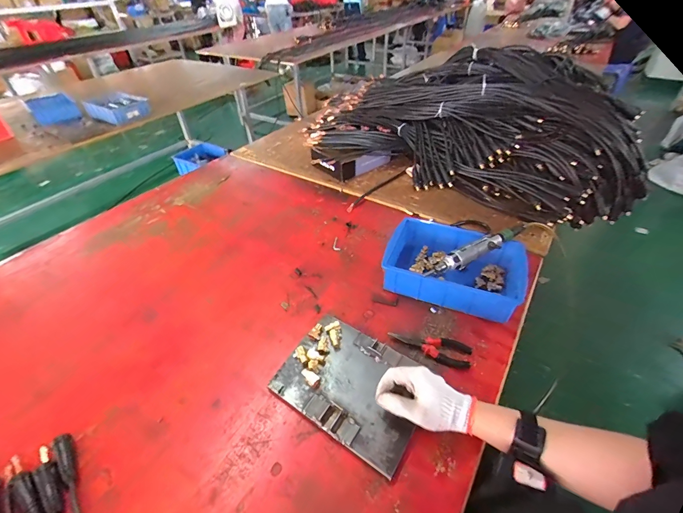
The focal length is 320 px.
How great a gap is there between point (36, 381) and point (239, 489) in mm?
451

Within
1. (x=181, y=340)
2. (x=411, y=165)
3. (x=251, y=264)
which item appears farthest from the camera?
(x=411, y=165)

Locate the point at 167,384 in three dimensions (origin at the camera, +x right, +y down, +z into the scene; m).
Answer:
(-0.320, 0.235, 0.593)

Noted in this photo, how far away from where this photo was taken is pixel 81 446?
0.513 m

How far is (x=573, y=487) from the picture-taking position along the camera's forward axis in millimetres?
420

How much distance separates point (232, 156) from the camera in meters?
1.323

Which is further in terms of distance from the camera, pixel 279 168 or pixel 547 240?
pixel 279 168

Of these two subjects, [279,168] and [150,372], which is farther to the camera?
[279,168]

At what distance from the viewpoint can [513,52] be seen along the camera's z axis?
1240 millimetres

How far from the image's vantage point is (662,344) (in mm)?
1537

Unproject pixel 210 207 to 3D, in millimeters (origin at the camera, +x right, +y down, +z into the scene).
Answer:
(-420, -157, 1032)

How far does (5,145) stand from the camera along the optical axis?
148.8cm

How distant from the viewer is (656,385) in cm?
127.6

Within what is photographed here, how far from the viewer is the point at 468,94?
1061 millimetres

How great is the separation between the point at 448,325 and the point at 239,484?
0.472 m

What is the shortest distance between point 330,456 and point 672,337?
193.1 cm

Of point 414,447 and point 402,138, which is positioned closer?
point 414,447

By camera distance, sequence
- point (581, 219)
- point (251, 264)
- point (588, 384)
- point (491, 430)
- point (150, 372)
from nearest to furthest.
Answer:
point (491, 430) < point (150, 372) < point (251, 264) < point (581, 219) < point (588, 384)

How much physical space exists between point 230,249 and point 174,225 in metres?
0.223

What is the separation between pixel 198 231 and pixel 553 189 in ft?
3.368

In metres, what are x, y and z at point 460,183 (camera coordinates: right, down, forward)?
(0.388, -0.236, 1.051)

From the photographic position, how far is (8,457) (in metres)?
0.503

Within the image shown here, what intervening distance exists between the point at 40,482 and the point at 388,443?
51.9 cm
